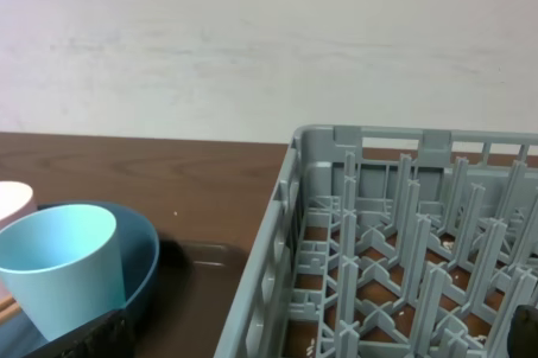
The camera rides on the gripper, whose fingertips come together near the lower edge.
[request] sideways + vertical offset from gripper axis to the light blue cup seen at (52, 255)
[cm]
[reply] left by 19.4, down by 8.5
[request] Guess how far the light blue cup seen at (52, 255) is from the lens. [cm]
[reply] 28.4
